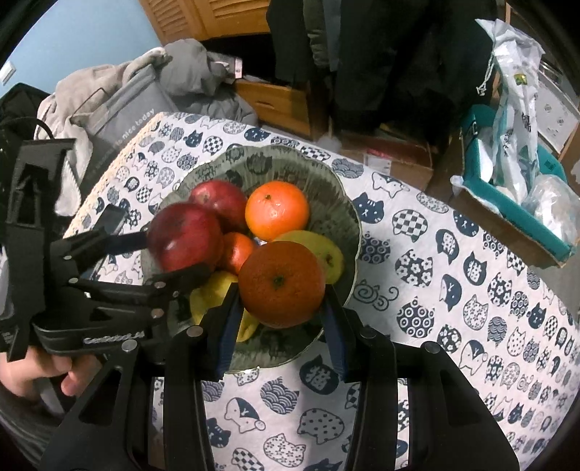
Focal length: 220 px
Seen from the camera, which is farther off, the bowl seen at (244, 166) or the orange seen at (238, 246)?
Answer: the bowl
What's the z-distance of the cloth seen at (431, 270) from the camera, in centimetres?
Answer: approximately 18.3 cm
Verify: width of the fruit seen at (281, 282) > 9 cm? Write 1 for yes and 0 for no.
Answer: 0
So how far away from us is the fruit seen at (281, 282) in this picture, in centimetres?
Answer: approximately 9.6 cm
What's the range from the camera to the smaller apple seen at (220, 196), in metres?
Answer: approximately 0.228 m
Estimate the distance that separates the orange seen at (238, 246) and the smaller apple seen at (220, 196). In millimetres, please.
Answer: approximately 57 mm
